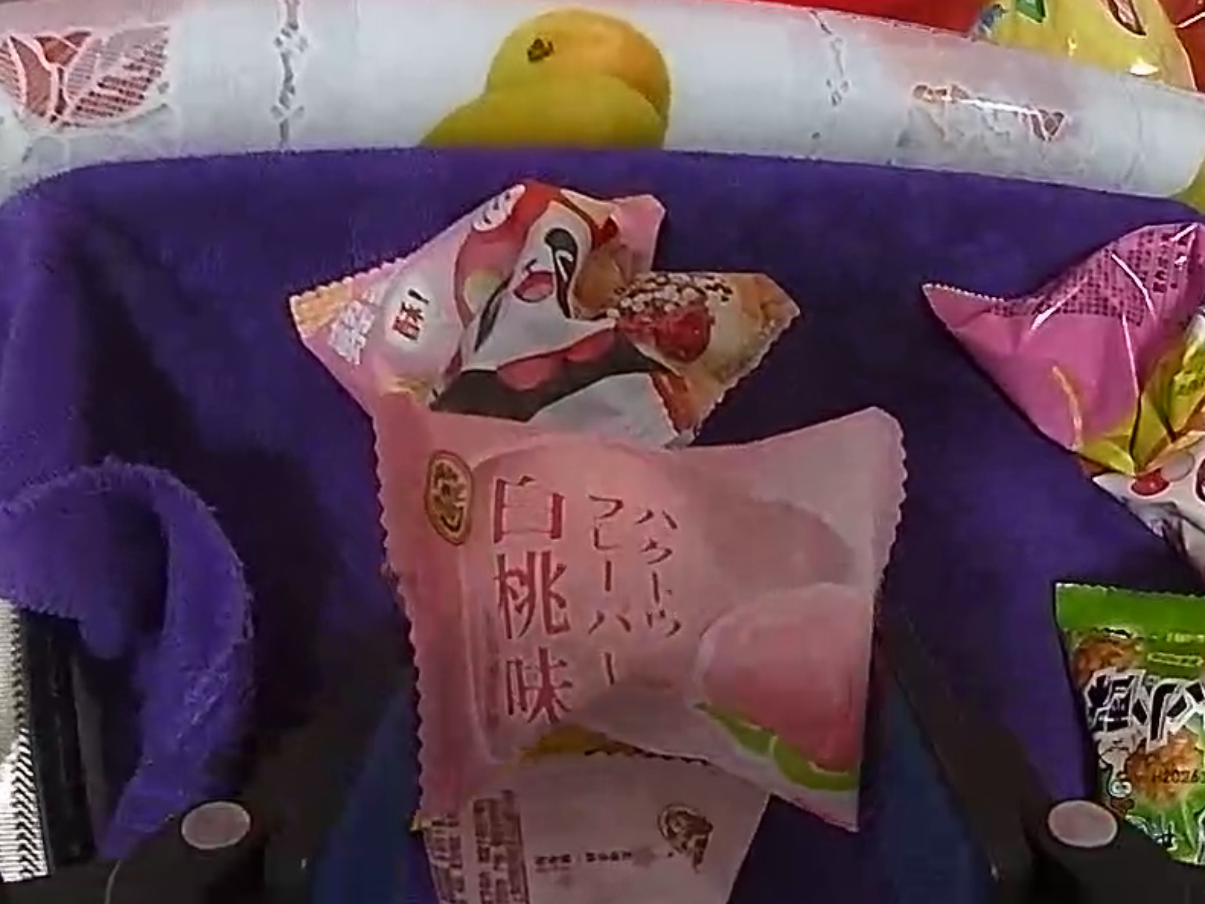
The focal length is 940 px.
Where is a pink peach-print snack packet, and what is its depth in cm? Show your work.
Pixel: (683, 601)
Opposite edges: (408, 610), (874, 619)
Span in the image = √((874 - 408)² + (619 - 610)²) = 466 px
Actual span ≈ 5.8 cm
Distance from the camera = focal length × actual span / span in the image = 940 × 5.8 / 466 = 11.7 cm
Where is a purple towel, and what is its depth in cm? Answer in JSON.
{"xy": [218, 560], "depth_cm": 13.1}
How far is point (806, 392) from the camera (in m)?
0.221
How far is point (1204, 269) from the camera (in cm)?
20.0
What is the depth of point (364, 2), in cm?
16.6
